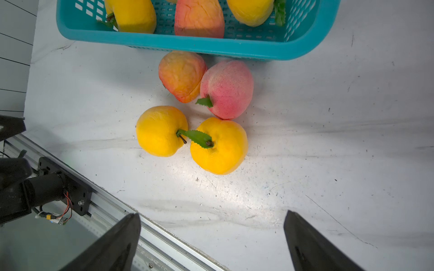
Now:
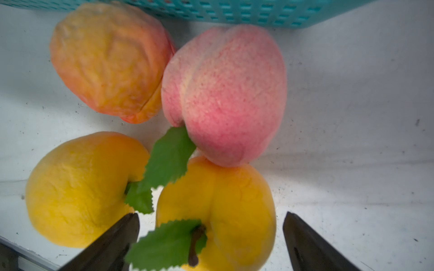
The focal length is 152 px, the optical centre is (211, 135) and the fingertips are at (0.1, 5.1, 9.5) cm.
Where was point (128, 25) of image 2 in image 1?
[191, 58]
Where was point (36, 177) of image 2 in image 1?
[145, 115]
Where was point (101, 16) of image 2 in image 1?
[182, 55]
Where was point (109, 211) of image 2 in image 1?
[171, 135]
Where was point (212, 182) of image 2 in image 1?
[217, 122]
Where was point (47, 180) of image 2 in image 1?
[150, 116]
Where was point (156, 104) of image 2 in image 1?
[195, 93]
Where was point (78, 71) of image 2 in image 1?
[171, 74]
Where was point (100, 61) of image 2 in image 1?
[179, 71]
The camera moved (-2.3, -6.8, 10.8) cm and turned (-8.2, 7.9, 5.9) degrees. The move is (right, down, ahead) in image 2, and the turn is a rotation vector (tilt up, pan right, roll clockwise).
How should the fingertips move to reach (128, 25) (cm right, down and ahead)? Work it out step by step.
In image 1: (191, 58)
Lens distortion: small
With the camera's turn undone = (191, 58) rotated by (8.2, -7.9, -5.9) degrees = (156, 29)
Parallax in x = 156 - 128 = 28 px
Pixels from centre = 156 - 211 = -55 px
Depth = (focal length * move right - pixels from centre * move ahead) / parallax = (152 * (-2.3) - (-55) * 10.8) / 28 = (-349.6 - (-594)) / 28 = 244.4 / 28 = 8.7 cm
Right of the camera ≈ -4.7 cm
Down from the camera ≈ -5.9 cm
Offset = (right, down, depth) - fingertips = (-4.7, -5.9, 8.7) - (0.1, 5.1, 9.5) = (-4.8, -11.0, -0.8) cm
Is that point where the fingertips would close? no
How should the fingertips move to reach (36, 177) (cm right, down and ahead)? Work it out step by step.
In image 1: (145, 115)
Lens distortion: small, but non-square pixels can throw off triangulation
Depth by eye ≈ 9.4 cm
Right of the camera ≈ -10.9 cm
Down from the camera ≈ 2.4 cm
Offset = (right, down, depth) - fingertips = (-10.9, 2.4, 9.4) - (0.1, 5.1, 9.5) = (-11.0, -2.7, -0.1) cm
Is that point where the fingertips would close? no
